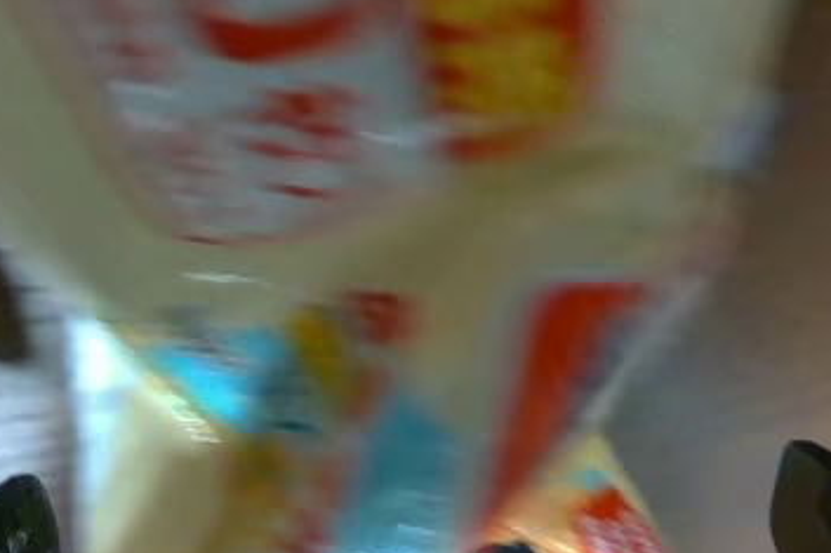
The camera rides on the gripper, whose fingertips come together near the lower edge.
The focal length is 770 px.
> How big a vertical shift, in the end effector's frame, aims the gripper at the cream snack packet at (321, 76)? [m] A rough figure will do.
up by 0.06 meters
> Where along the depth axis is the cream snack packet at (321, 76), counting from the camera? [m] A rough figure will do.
0.05 meters
